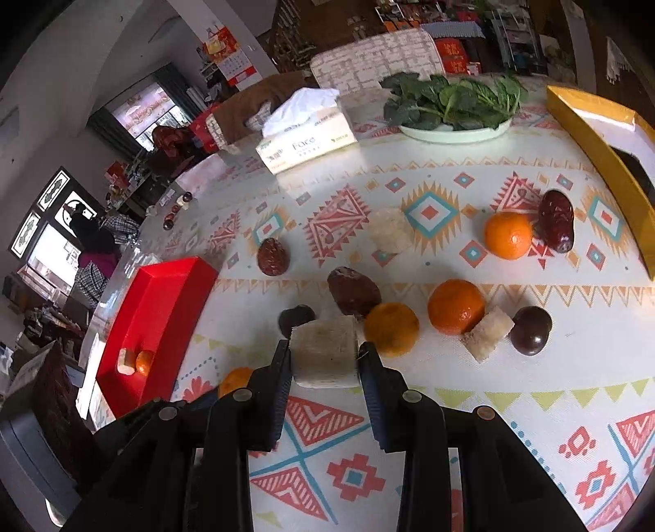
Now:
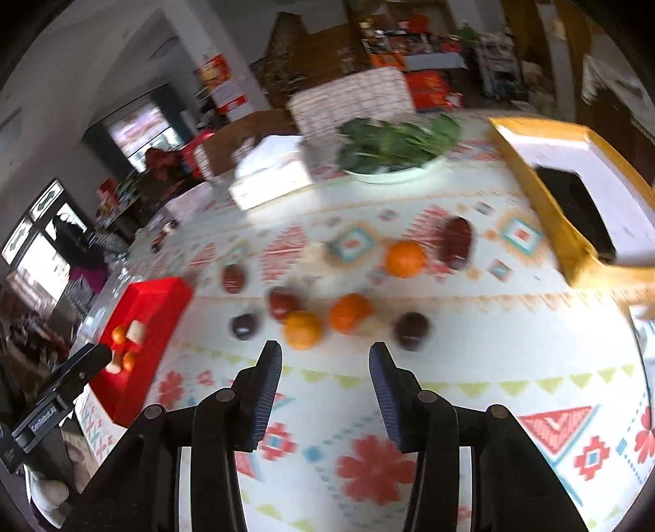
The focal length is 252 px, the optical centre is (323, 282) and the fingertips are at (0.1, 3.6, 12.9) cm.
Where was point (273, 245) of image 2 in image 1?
[321, 212]
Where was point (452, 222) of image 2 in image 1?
[545, 193]
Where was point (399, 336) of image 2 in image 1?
[522, 336]
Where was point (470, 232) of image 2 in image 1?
[571, 208]
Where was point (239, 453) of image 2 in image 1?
[307, 492]
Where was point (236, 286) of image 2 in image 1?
[276, 266]
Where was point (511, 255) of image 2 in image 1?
[603, 239]
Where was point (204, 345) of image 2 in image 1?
[239, 344]
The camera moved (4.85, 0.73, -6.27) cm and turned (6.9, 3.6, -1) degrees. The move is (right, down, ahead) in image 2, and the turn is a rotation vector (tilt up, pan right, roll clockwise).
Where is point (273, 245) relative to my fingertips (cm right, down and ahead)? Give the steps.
In image 1: (321, 212)
Lens distortion: small
Without the rotation = (321, 212) rotated by (-6.9, -3.6, 1) degrees = (306, 244)
Disparity in x = 306 - 273 = 33 px
Pixels from centre = 306 - 323 = -17 px
Depth = (focal length * move right - pixels from centre * move ahead) / disparity = (252 * 4.85 - (-17) * (-6.27)) / 33 = (1222.2 - 106.59) / 33 = 1115.61 / 33 = 33.8 cm
Right of the camera ~ -6.9 cm
Down from the camera ~ -5.1 cm
From the fingertips = (right, down, depth) - fingertips = (-6.9, -5.1, 33.8) - (0.1, 3.6, 12.9) = (-7.0, -8.7, 20.9) cm
Between the fingers? no
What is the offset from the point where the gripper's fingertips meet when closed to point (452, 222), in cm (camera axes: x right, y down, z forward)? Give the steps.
In image 1: (545, 193)
Lens distortion: too large to triangulate
Depth ~ 20.0 cm
Right of the camera ~ 11.5 cm
Down from the camera ~ -5.5 cm
From the fingertips = (right, down, depth) - fingertips = (11.5, -5.5, 20.0) - (0.1, 3.6, 12.9) = (11.4, -9.1, 7.1) cm
Between the fingers? no
